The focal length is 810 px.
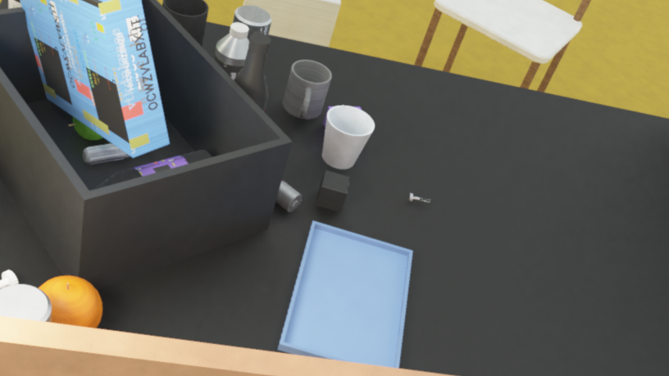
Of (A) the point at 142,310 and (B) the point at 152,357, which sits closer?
(B) the point at 152,357

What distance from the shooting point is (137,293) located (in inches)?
41.98

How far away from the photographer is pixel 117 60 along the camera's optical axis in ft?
3.273

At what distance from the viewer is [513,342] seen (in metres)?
1.172

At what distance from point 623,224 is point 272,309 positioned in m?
0.707

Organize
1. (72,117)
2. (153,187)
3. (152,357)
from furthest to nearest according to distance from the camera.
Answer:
(72,117), (153,187), (152,357)

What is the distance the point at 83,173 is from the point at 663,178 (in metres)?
1.099

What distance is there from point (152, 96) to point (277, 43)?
60.8 centimetres

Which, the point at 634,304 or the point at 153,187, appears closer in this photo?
the point at 153,187

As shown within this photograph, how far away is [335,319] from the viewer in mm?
1115

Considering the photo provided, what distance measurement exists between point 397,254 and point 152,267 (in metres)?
0.371

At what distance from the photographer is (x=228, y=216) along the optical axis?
1.131m

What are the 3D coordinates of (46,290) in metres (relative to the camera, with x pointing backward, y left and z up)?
(-0.947, 0.334, -0.119)

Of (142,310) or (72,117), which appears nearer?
(142,310)

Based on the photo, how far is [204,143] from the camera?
1.273m

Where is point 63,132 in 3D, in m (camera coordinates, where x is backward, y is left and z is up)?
(-1.259, 0.417, 0.086)

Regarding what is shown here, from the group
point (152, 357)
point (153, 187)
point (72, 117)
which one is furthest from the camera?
point (72, 117)

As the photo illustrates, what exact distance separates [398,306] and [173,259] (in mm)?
324

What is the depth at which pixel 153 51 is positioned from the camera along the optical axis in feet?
4.337

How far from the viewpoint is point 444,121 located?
155.9cm

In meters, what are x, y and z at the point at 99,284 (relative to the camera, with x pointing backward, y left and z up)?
(-1.051, 0.302, -0.125)

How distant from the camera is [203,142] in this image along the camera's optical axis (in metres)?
1.275

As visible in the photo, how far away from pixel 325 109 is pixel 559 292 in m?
0.526
